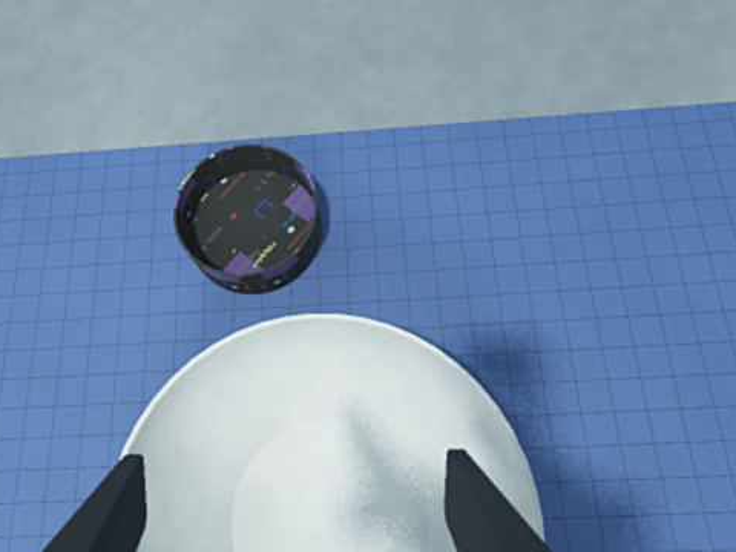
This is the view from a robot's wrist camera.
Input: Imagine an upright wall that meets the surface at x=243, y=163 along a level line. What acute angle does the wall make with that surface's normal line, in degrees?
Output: 89°
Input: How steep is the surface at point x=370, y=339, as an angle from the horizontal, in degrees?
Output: 78°
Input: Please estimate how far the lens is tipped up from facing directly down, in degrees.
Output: 19°
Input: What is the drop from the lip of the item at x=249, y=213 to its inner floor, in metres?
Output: 0.028 m
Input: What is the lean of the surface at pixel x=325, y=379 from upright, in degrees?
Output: 43°
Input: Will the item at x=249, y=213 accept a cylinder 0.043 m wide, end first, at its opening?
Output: yes
